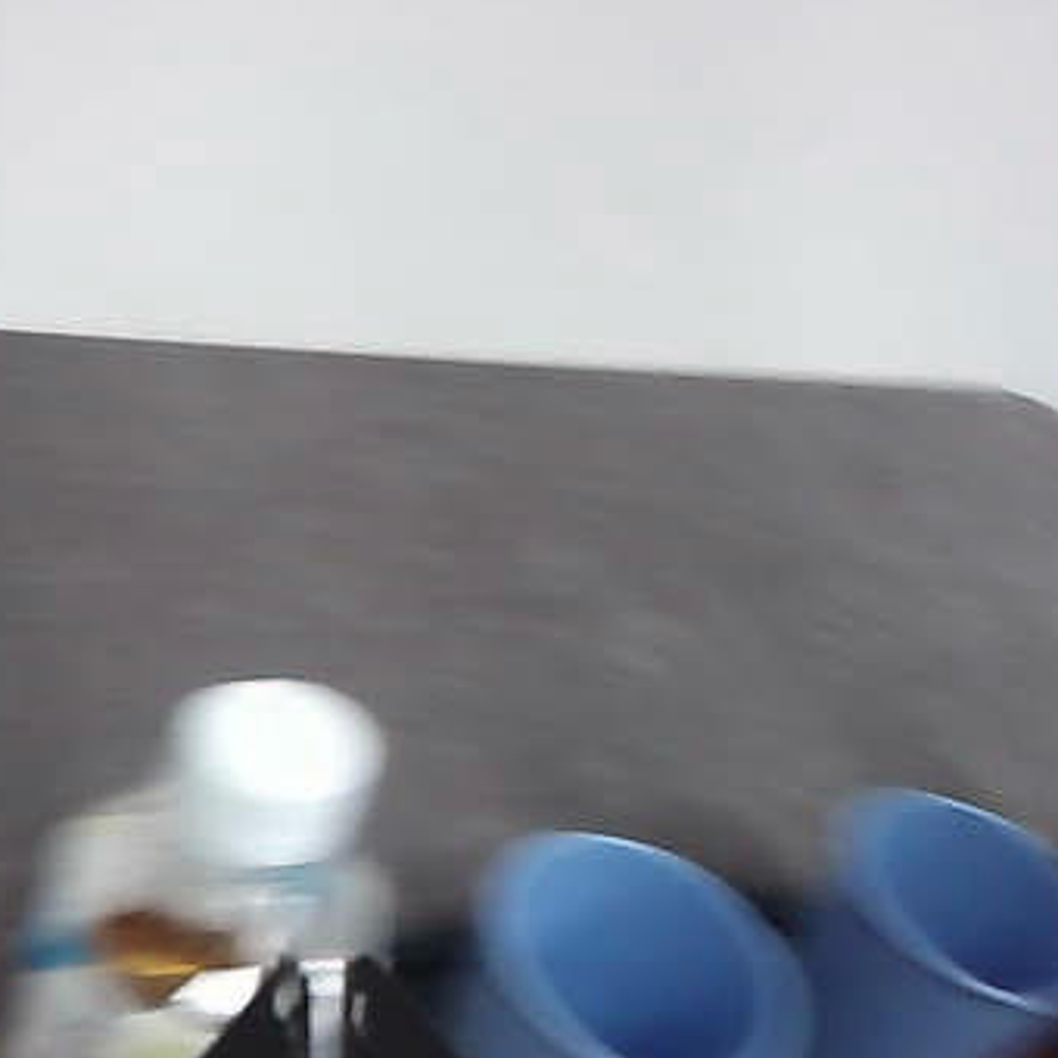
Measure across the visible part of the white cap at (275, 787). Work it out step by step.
True size ≈ 3.2 cm
Opposite edges: (275, 679), (275, 863)
Apparent size = 863 - 679 = 184 px
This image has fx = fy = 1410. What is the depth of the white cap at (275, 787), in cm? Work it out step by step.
Depth = focal length * true size / apparent size = 1410 * 3.2 / 184 = 24.5 cm
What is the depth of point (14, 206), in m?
0.71
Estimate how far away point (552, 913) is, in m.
0.40
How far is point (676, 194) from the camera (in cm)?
84.9
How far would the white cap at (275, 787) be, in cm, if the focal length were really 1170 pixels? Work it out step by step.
Depth = focal length * true size / apparent size = 1170 * 3.2 / 184 = 20.3 cm
